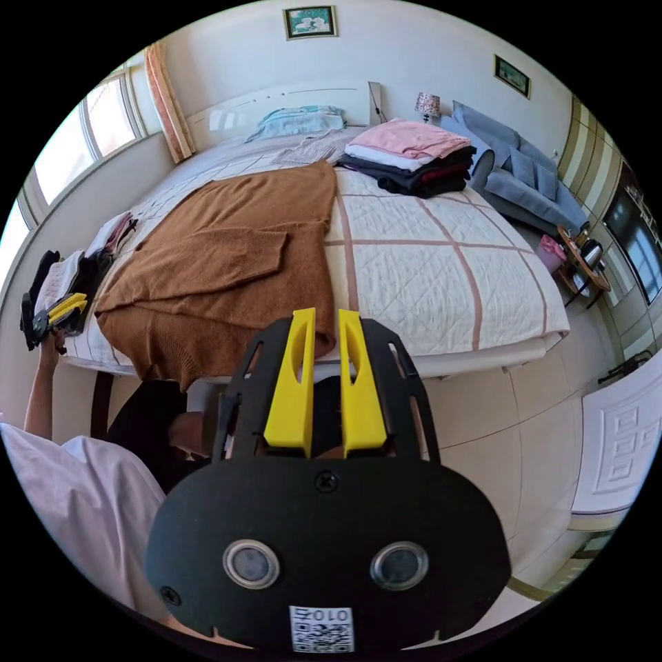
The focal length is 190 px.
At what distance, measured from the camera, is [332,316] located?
0.747ft

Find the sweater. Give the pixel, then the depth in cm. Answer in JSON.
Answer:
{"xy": [227, 268], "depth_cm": 24.6}

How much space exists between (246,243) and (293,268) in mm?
102

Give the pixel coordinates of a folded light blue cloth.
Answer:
[299, 121]

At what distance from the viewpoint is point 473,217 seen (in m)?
0.31

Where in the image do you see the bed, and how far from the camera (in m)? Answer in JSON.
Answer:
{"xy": [441, 289], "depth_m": 0.233}

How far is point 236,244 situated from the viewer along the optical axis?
0.876 feet

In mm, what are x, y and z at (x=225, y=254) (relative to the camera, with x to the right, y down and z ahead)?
(-164, -128, 258)

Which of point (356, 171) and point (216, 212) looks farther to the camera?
point (356, 171)

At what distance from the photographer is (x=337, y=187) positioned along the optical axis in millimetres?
378

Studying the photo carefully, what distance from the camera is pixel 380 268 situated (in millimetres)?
251

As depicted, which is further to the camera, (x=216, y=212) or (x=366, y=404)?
(x=216, y=212)

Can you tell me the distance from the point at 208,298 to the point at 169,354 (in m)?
0.13

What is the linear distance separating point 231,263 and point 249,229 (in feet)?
0.23

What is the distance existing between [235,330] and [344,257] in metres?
0.18

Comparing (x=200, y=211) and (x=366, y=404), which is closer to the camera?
(x=366, y=404)

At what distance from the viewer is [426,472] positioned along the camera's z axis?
4.5 centimetres

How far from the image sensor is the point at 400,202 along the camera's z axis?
0.34 m

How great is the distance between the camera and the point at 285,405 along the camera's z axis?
6.8cm

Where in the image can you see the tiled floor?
[524,428]

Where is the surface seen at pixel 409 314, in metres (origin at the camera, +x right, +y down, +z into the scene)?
(0.099, -0.028, 0.232)
